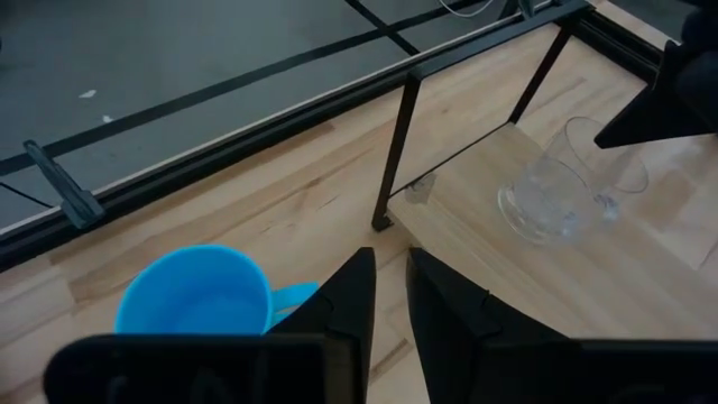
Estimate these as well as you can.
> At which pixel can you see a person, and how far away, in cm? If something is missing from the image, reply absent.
absent
